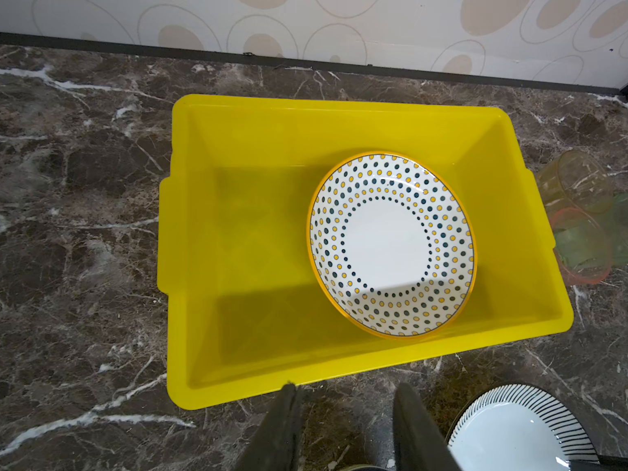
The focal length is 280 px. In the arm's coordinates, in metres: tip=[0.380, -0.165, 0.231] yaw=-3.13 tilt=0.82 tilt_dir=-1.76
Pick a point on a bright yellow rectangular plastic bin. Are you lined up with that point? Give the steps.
Bright yellow rectangular plastic bin: at (260, 332)
Going straight down, the gripper lands at: (308, 373)
Error right in the image: about -0.044 m
Error up in the image: about 0.032 m
Image right, in the arm's axes = (cos(yaw), sin(yaw)) = (cos(-3.13), sin(-3.13)) = (-1.000, -0.012)
Image up, in the arm's axes = (-sin(yaw), cos(yaw)) = (0.012, -1.000)
Move = error right * image right + error up * image up = -0.044 * (-1.000, -0.012) + 0.032 * (0.012, -1.000) = (0.044, -0.031) m
New position = tip + move = (0.380, -0.165) + (0.044, -0.031) = (0.424, -0.196) m
Length of the move = sqrt(0.044^2 + (-0.031)^2) = 0.054 m
Lined up (within 0.02 m)? 0.054 >= 0.02, so no
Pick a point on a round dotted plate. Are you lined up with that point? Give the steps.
Round dotted plate: at (391, 246)
Going straight down, the gripper lands at: (308, 373)
Error right in the image: about 0.100 m
Error up in the image: about 0.124 m
Image right, in the arm's axes = (cos(yaw), sin(yaw)) = (cos(-3.13), sin(-3.13)) = (-1.000, -0.012)
Image up, in the arm's axes = (-sin(yaw), cos(yaw)) = (0.012, -1.000)
Move = error right * image right + error up * image up = 0.100 * (-1.000, -0.012) + 0.124 * (0.012, -1.000) = (-0.099, -0.125) m
New position = tip + move = (0.380, -0.165) + (-0.099, -0.125) = (0.281, -0.290) m
Length of the move = sqrt((-0.099)^2 + (-0.125)^2) = 0.159 m
Lined up (within 0.02 m)? 0.159 >= 0.02, so no
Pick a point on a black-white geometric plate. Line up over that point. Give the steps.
Black-white geometric plate: at (519, 436)
Going straight down, the gripper lands at: (308, 373)
Error right in the image: about 0.252 m
Error up in the image: about -0.074 m
Image right, in the arm's axes = (cos(yaw), sin(yaw)) = (cos(-3.13), sin(-3.13)) = (-1.000, -0.012)
Image up, in the arm's axes = (-sin(yaw), cos(yaw)) = (0.012, -1.000)
Move = error right * image right + error up * image up = 0.252 * (-1.000, -0.012) + (-0.074) * (0.012, -1.000) = (-0.253, 0.071) m
New position = tip + move = (0.380, -0.165) + (-0.253, 0.071) = (0.127, -0.094) m
Length of the move = sqrt((-0.253)^2 + 0.071^2) = 0.263 m
Lined up before moving (within 0.02 m)? 0.263 >= 0.02, so no
